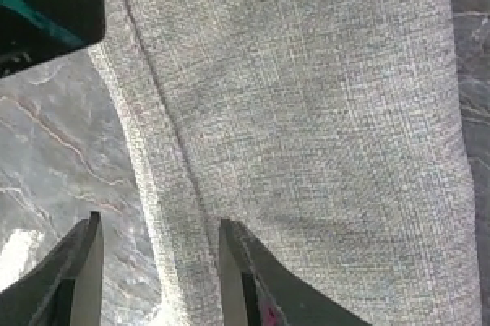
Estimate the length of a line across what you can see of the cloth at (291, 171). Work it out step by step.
Actual span ≈ 7.7 cm
Edge pixels: (141, 194), (463, 146)
Span in the image = sqrt((463 - 141)^2 + (194 - 146)^2) = 326 px
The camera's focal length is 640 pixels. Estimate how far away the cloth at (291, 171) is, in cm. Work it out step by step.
Depth = focal length * actual span / span in the image = 640 * 7.7 / 326 = 15.1 cm
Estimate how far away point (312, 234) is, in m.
0.149
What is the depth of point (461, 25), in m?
0.145
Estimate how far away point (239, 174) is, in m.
0.154
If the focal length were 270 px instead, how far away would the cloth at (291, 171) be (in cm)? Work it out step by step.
Depth = focal length * actual span / span in the image = 270 * 7.7 / 326 = 6.4 cm
